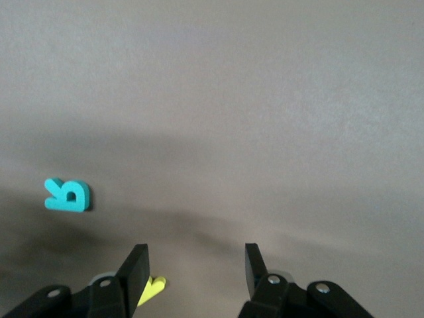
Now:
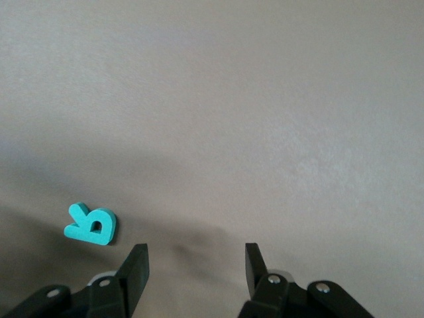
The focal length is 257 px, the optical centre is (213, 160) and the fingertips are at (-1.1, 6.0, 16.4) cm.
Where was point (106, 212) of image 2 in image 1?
[78, 183]
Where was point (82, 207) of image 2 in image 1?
[56, 181]
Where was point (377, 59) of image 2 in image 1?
out of view
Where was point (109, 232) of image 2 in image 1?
[83, 200]
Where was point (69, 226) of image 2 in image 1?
[48, 199]
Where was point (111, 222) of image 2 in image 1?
[84, 192]
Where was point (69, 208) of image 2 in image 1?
[44, 182]
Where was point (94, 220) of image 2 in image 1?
[68, 191]
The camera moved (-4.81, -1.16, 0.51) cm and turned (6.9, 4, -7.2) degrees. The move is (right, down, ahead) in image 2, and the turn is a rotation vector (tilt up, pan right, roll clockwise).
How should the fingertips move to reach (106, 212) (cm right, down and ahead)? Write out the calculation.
In image 1: (78, 183)
Lens distortion: small
Without the rotation = (78, 183) rotated by (-6.9, -4, 7.2) degrees = (48, 197)
Shift in x = 48 - 106 = -58 px
Pixels from centre = 48 - 213 = -165 px
Depth = (focal length × move right - pixels from centre × move ahead) / shift = (257 × (-4.81) - (-165) × 0.51) / (-58) = (-1236.17 - (-84.15)) / (-58) = -1152.02 / (-58) = 19.9 cm
Right of the camera = (x - centre x) × depth / focal length = (106 - 213) × 19.9 / 257 = -8.3 cm
Down from the camera = (y - centre y) × depth / focal length = (212 - 160) × 19.9 / 257 = 4.0 cm
Offset = (right, down, depth) - fingertips = (-8.3, 4.0, 19.9) - (-1.1, 6.0, 16.4) = (-7.2, -2.0, 3.5) cm
Would closing now pinch that exact spot? no
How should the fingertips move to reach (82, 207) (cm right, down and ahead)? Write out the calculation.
In image 1: (56, 181)
Lens distortion: small
Without the rotation = (56, 181) rotated by (-6.9, -4, 7.2) degrees = (24, 192)
Shift in x = 24 - 82 = -58 px
Pixels from centre = 24 - 213 = -189 px
Depth = (focal length × move right - pixels from centre × move ahead) / shift = (257 × (-4.81) - (-189) × 0.51) / (-58) = (-1236.17 - (-96.39)) / (-58) = -1139.78 / (-58) = 19.7 cm
Right of the camera = (x - centre x) × depth / focal length = (82 - 213) × 19.7 / 257 = -10.0 cm
Down from the camera = (y - centre y) × depth / focal length = (207 - 160) × 19.7 / 257 = 3.6 cm
Offset = (right, down, depth) - fingertips = (-10.0, 3.6, 19.7) - (-1.1, 6.0, 16.4) = (-8.9, -2.4, 3.3) cm
Would closing now pinch that exact spot? no
